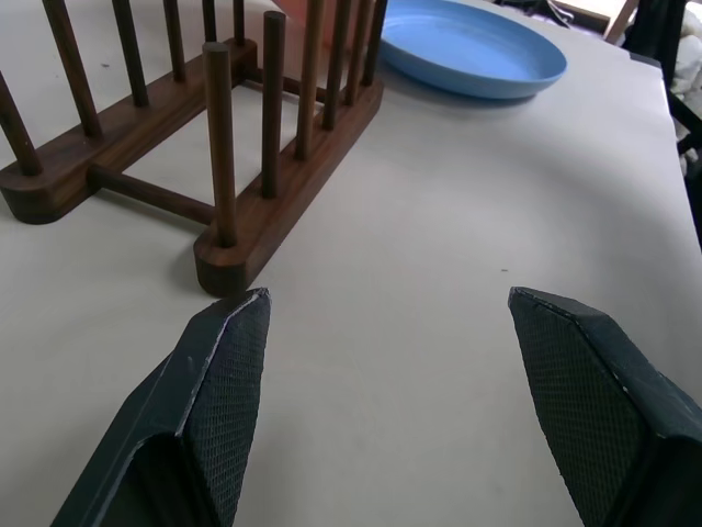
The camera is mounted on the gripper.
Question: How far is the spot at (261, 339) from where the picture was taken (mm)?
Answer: Roughly 100 mm

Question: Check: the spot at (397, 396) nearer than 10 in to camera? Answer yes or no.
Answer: Yes

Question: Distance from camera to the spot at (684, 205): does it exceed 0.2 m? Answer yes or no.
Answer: Yes

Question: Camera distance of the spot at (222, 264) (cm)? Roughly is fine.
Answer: Roughly 18 cm

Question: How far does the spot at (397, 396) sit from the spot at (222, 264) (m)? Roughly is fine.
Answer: Roughly 0.09 m

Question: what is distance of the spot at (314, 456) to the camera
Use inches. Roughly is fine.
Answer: Roughly 6 in

